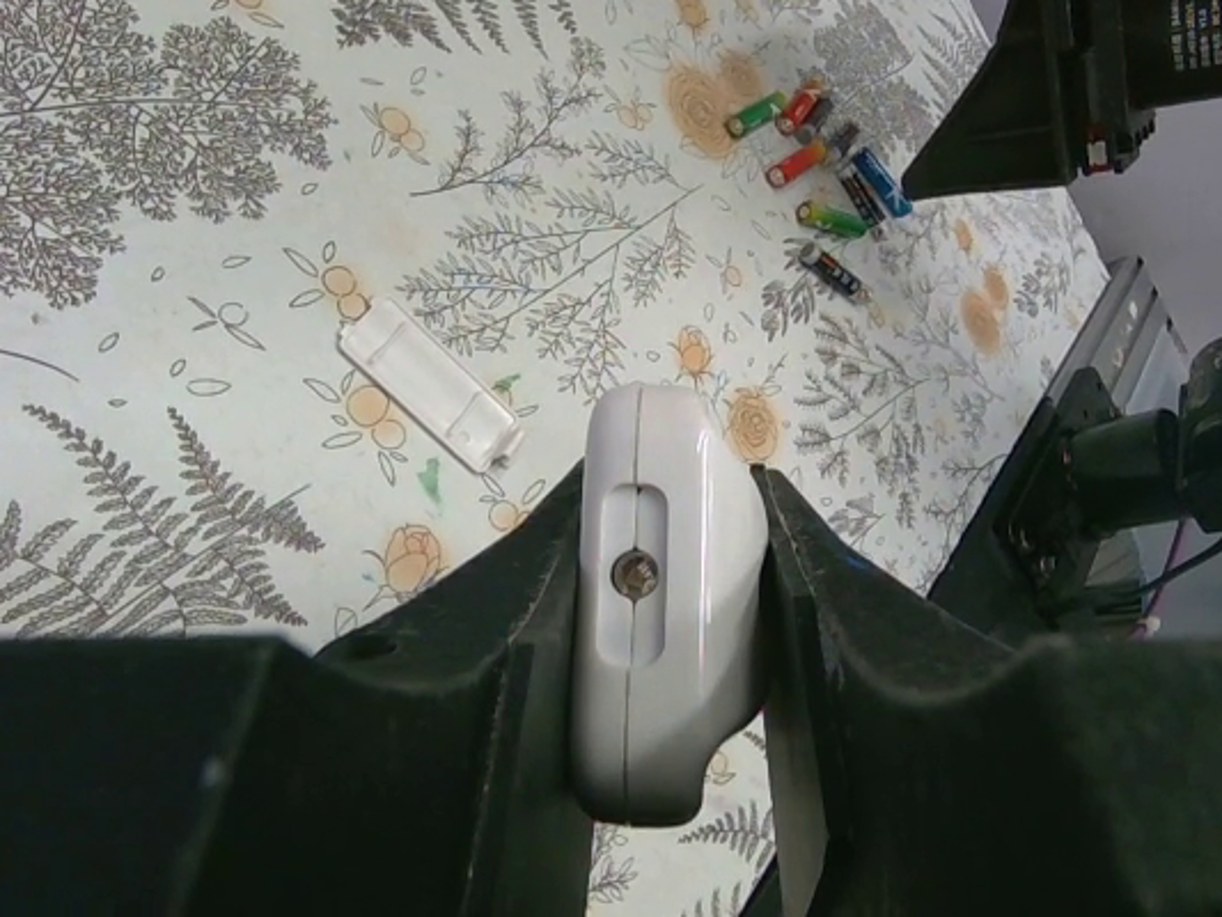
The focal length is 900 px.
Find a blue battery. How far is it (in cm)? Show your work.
Location: (865, 161)
Edges: (858, 152), (906, 214)
Apparent span = √((906 − 858)² + (214 − 152)²) = 78 px
Actual span ≈ 4.3 cm
Depth = focal length × actual span / apparent span = 900 × 4.3 / 78 = 49.6 cm
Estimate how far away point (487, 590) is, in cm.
9.0
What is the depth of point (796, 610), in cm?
8.6
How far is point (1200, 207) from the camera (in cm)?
69.4
